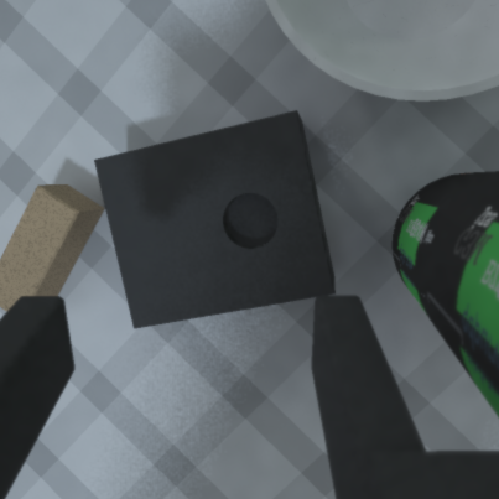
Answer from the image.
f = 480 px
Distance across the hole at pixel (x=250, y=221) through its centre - 2 centimeters
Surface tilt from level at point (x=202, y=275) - 0 deg
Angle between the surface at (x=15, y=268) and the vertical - 90 deg
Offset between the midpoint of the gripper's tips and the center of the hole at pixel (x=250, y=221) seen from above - 2 centimeters
